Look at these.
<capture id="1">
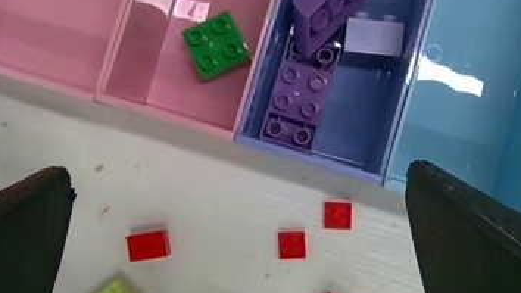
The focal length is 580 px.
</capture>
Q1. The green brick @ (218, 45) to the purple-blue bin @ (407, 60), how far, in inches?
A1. Around 4.4 inches.

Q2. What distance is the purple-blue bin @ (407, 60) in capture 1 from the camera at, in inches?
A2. Around 11.3 inches.

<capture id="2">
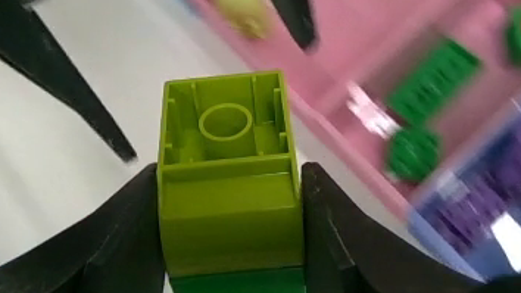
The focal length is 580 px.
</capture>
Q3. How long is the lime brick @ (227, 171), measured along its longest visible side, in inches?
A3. Around 1.9 inches.

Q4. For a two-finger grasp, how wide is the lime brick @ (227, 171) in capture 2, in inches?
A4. Around 1.2 inches.

